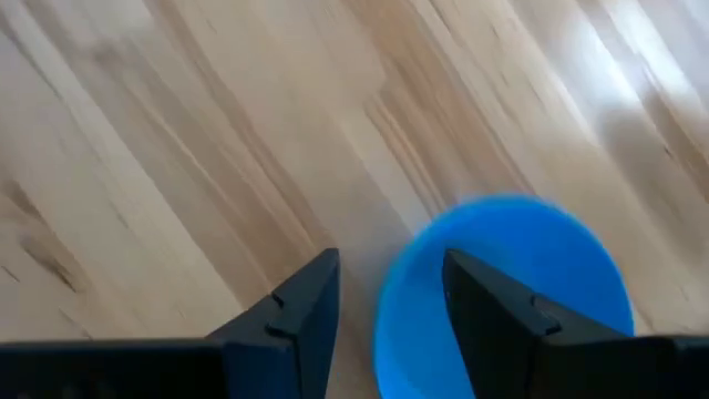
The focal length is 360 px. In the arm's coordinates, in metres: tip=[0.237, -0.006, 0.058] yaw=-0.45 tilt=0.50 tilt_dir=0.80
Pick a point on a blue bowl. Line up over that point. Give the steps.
Blue bowl: at (507, 228)
Going straight down, the gripper lands at: (357, 253)
Gap right in the image ~ 0.062 m
Gap up in the image ~ 0.012 m
Image right, in the arm's axes = (cos(yaw), sin(yaw)) = (cos(-0.45), sin(-0.45)) = (0.900, -0.435)
Image up, in the arm's axes = (-sin(yaw), cos(yaw)) = (0.435, 0.900)
Move = gap right * image right + gap up * image up = 0.062 * (0.900, -0.435) + 0.012 * (0.435, 0.900) = (0.061, -0.016) m
New position = tip + move = (0.237, -0.006) + (0.061, -0.016) = (0.298, -0.022) m
Distance to move = sqrt(0.061**2 + (-0.016)**2) = 0.063 m
Lined up already (within 0.02 m)? 0.063 >= 0.02, so no
